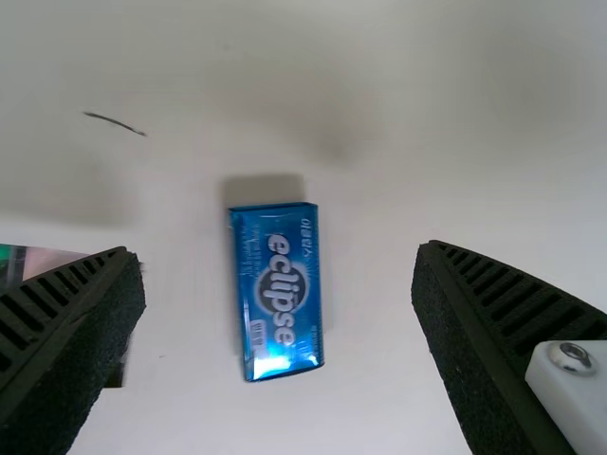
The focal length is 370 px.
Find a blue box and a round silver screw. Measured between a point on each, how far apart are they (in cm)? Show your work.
Blue box: pixel (275, 236), depth ≈ 16.1 cm
Round silver screw: pixel (565, 354), depth ≈ 6.3 cm
Difference across the image ≈ 5.9 cm
Depth difference = 16.1 - 6.3 = 9.8 cm
Straight-line distance = √(difference across the image² + depth difference²) = √(5.9² + 9.8²) = 11.4 cm
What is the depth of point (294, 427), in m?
0.20
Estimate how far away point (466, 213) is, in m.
0.22
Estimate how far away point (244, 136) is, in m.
0.17
